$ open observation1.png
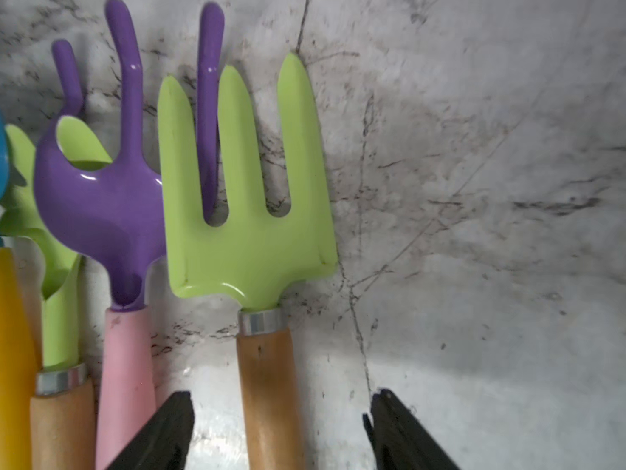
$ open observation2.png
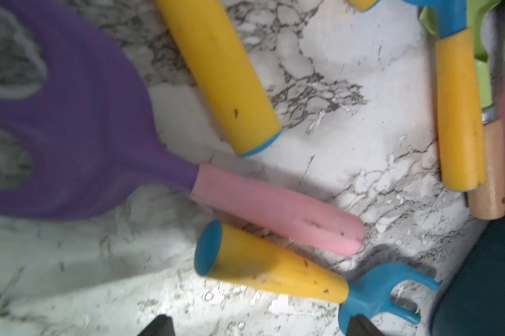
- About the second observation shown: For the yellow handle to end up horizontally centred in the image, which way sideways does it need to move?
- Left
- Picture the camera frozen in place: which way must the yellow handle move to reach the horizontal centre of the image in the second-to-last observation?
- Right
